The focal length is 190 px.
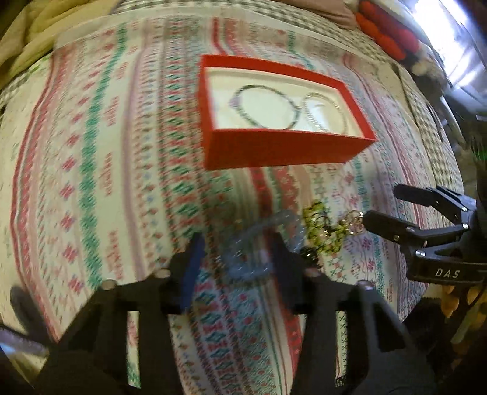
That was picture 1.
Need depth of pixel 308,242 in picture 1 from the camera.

About 16.4 centimetres

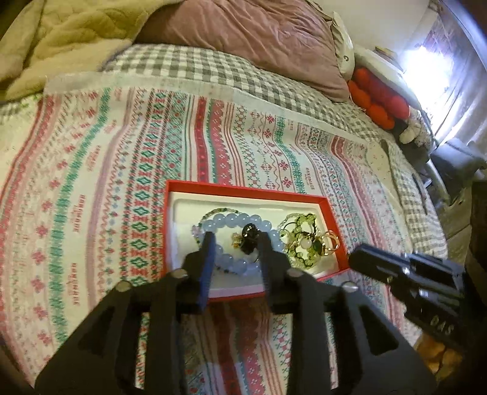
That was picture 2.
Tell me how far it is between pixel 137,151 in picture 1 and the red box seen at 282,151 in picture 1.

About 12.6 centimetres

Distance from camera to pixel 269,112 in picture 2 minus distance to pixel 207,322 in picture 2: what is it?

About 18.2 centimetres

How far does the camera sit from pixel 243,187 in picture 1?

About 16.3 centimetres

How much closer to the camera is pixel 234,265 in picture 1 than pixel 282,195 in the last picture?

4.3 centimetres

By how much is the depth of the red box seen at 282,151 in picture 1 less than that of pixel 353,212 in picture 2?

14.2 centimetres

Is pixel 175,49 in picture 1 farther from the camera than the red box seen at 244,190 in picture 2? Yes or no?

Yes

